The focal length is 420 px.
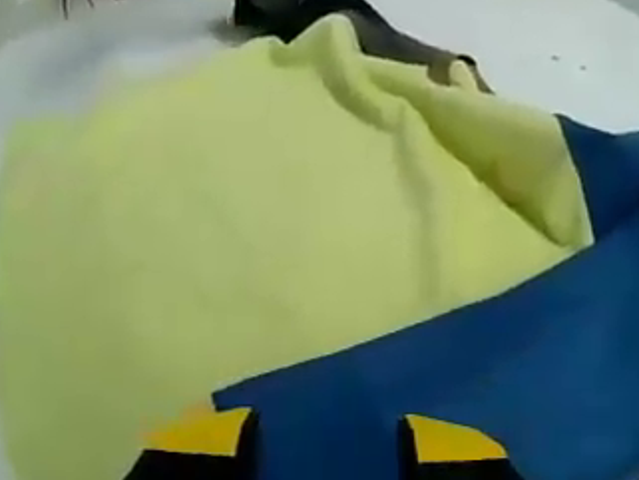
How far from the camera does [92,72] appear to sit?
1.123ft

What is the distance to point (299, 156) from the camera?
24.8cm

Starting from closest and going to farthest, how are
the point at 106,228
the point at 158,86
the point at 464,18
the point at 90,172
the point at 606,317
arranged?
the point at 606,317, the point at 106,228, the point at 90,172, the point at 158,86, the point at 464,18

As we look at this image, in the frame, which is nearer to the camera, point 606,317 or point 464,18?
point 606,317

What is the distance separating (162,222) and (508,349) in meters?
0.181

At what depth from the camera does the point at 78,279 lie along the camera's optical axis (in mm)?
189

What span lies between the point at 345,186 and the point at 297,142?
0.049 meters

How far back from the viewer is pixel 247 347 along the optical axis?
169 millimetres

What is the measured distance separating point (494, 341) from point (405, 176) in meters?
0.110

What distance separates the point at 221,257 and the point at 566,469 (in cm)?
18.1

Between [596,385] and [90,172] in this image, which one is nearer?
[596,385]

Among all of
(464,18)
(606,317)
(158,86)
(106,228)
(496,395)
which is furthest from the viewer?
(464,18)

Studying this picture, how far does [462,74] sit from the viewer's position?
0.312 m

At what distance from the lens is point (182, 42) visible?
14.77 inches

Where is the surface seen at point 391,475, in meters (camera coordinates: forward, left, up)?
(0.131, -0.025, -0.083)

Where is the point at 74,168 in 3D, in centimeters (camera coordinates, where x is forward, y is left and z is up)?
(24.5, 16.4, 4.7)

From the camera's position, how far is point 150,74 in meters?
0.329

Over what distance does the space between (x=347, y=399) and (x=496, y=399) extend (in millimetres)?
60

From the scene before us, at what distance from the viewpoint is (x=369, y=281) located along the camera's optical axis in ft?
0.625

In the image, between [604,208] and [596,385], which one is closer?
[596,385]

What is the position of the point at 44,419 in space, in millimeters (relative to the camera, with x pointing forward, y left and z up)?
(141, 117, -78)

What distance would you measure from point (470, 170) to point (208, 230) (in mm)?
155

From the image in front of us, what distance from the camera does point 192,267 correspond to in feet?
0.641
